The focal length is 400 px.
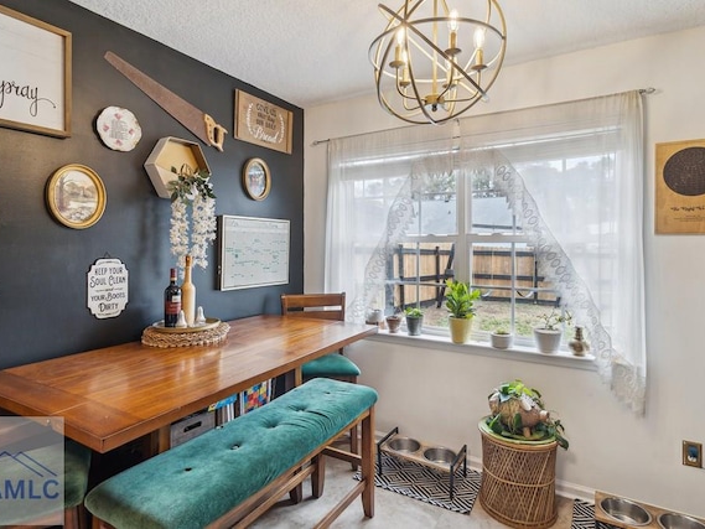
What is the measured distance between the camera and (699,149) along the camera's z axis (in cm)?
196

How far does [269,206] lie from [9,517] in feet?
7.01

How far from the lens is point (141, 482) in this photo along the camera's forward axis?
1.17 metres

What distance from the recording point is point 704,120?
1956 mm

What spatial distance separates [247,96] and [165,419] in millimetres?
2185

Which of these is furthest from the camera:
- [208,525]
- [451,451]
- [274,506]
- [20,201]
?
[451,451]

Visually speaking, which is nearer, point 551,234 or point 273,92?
point 551,234

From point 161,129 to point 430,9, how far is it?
1.50m

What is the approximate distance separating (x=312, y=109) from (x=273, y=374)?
7.40ft

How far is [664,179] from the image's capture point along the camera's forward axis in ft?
6.64

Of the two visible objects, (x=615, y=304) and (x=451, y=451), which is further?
(x=451, y=451)

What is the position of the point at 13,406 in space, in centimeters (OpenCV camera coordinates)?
(-107, 45, 125)

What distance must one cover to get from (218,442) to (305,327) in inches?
38.2

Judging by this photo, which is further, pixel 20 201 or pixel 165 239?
pixel 165 239

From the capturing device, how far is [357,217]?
2.90 meters

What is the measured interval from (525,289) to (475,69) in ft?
5.20

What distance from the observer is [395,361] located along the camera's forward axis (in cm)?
277

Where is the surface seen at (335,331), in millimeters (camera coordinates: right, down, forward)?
(-97, 367, 2204)

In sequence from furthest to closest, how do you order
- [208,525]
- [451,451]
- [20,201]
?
[451,451], [20,201], [208,525]

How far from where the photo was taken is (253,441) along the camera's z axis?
1.41 metres

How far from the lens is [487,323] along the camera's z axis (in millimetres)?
2588

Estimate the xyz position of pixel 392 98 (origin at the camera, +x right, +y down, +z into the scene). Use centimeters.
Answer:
(27, -113, 274)

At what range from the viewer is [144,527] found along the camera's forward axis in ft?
3.41
